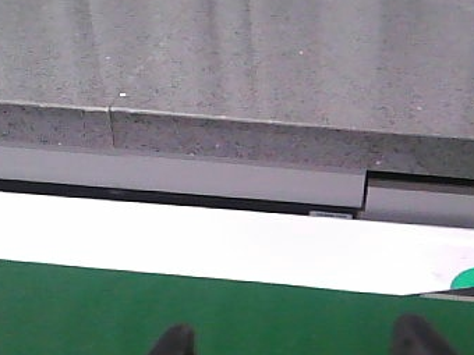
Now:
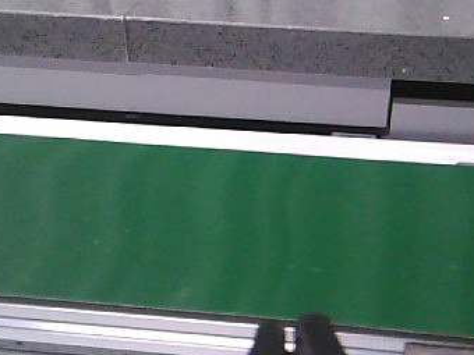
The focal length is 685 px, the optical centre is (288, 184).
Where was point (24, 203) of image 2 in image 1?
[18, 352]
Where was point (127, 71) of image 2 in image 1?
[111, 153]
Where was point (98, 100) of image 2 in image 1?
[84, 178]
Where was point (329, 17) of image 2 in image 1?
[308, 106]
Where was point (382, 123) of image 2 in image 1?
[358, 204]
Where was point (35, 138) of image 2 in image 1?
[26, 263]
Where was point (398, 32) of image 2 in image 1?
[372, 129]
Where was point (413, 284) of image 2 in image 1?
out of view
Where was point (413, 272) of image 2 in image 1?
out of view
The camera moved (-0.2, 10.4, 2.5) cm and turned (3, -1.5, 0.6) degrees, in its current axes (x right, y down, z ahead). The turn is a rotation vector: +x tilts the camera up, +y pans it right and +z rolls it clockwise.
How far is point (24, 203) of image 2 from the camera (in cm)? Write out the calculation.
Same point in image 1: (18, 352)
Lens distortion: small
With the camera's turn undone = (18, 352) rotated by (-3, 1.5, -0.6) degrees = (37, 391)
Shift in y = 391 - 203 = 188 px
Pixels from centre = 391 - 184 = 207 px
Depth = (focal length * move down - pixels from centre * move ahead) / shift = (685 * 10.4 - 207 * 2.5) / 188 = (7124 - 517.5) / 188 = 6606.5 / 188 = 35.1 cm
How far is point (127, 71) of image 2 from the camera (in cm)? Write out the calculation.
Same point in image 1: (111, 153)
Lens distortion: small
With the camera's turn undone = (111, 153) rotated by (-3, 1.5, -0.6) degrees = (130, 191)
Shift in y = 191 - 71 = 120 px
Pixels from centre = 191 - 184 = 7 px
Depth = (focal length * move down - pixels from centre * move ahead) / shift = (685 * 10.4 - 7 * 2.5) / 120 = (7124 - 17.5) / 120 = 7106.5 / 120 = 59.2 cm
